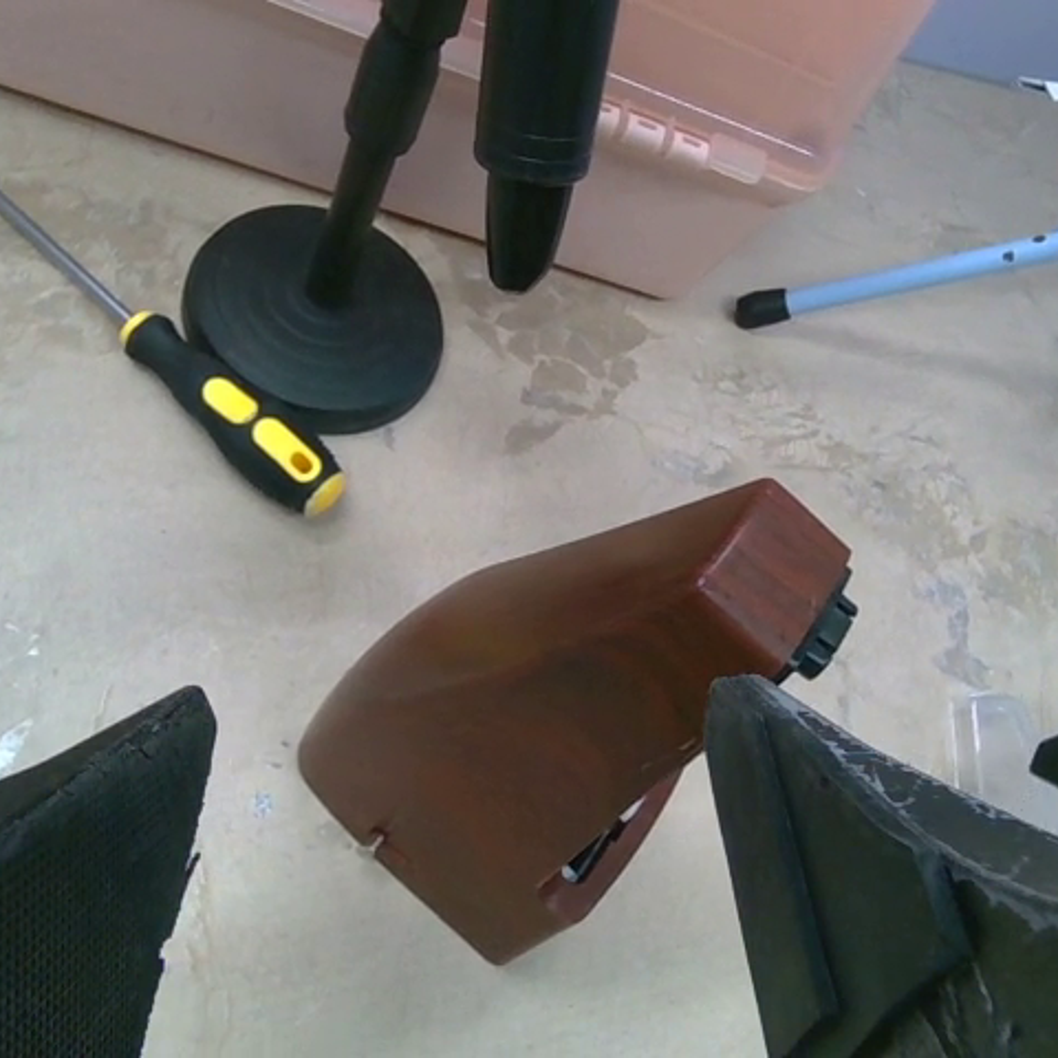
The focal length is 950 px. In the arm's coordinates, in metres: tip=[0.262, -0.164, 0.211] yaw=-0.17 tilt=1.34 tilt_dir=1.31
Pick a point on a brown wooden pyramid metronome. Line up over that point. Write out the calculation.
Brown wooden pyramid metronome: at (505, 732)
Spot straight below the gripper: (274, 881)
Error right in the picture ≈ 0.037 m
Error up in the picture ≈ 0.022 m
Picture right, in the arm's axes = (cos(yaw), sin(yaw)) = (cos(-0.17), sin(-0.17)) = (0.986, -0.169)
Picture up, in the arm's axes = (-sin(yaw), cos(yaw)) = (0.169, 0.986)
Move = error right × picture right + error up × picture up = 0.037 × (0.986, -0.169) + 0.022 × (0.169, 0.986) = (0.040, 0.015) m
Target = tip + move = (0.262, -0.164) + (0.040, 0.015) = (0.302, -0.149) m
Distance to move = √(0.040² + 0.015²) = 0.043 m
Already lined up (within 0.02 m)? 0.043 ≥ 0.02, so no
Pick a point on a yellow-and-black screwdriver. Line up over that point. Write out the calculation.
Yellow-and-black screwdriver: at (272, 446)
Spot straight below the gripper: (274, 881)
Error right in the picture ≈ -0.023 m
Error up in the picture ≈ 0.144 m
Picture right, in the arm's axes = (cos(yaw), sin(yaw)) = (cos(-0.17), sin(-0.17)) = (0.986, -0.169)
Picture up, in the arm's axes = (-sin(yaw), cos(yaw)) = (0.169, 0.986)
Move = error right × picture right + error up × picture up = -0.023 × (0.986, -0.169) + 0.144 × (0.169, 0.986) = (0.002, 0.146) m
Target = tip + move = (0.262, -0.164) + (0.002, 0.146) = (0.264, -0.018) m
Distance to move = √(0.002² + 0.146²) = 0.146 m
Already lined up (within 0.02 m)? 0.146 ≥ 0.02, so no
